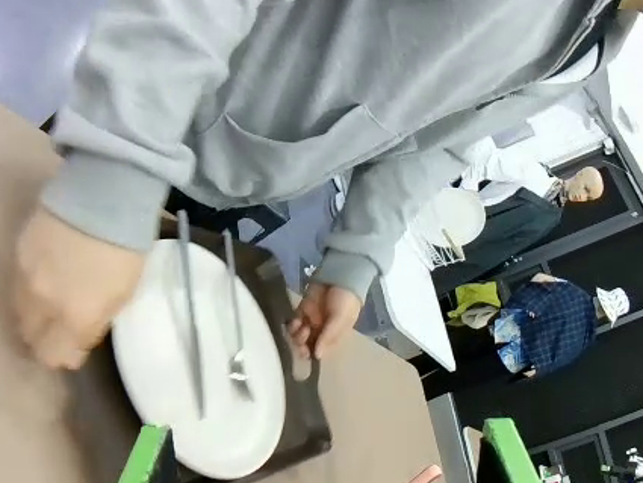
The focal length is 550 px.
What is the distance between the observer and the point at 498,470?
0.378 ft

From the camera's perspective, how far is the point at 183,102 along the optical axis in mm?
346

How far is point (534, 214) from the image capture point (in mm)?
2417

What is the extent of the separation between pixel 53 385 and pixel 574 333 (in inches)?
126.25

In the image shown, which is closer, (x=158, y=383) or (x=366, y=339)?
(x=158, y=383)

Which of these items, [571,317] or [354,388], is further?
[571,317]

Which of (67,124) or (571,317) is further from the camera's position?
(571,317)

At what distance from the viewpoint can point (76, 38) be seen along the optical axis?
1.863 meters

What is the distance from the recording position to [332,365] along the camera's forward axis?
0.862 metres

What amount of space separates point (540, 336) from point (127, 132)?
3037 mm

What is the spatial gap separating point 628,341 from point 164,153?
14.447 feet

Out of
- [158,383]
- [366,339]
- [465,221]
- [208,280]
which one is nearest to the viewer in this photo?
[158,383]

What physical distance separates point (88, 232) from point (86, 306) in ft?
0.172

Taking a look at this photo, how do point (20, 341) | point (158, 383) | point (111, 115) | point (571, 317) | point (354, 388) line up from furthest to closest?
1. point (571, 317)
2. point (354, 388)
3. point (158, 383)
4. point (20, 341)
5. point (111, 115)

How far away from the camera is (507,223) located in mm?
2417

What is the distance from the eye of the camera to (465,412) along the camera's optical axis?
435.5cm

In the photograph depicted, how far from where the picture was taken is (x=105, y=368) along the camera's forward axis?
17.47 inches

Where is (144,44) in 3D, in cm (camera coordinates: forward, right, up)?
(32.0, -11.1, 12.5)

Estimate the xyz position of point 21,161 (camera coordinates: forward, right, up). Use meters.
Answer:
(0.446, -0.271, 0.077)

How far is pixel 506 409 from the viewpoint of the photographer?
4.205m

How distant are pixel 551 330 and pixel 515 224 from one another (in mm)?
927

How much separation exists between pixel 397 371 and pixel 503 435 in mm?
1048

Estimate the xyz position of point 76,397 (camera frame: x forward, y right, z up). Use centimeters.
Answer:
(40.1, -19.9, -12.3)
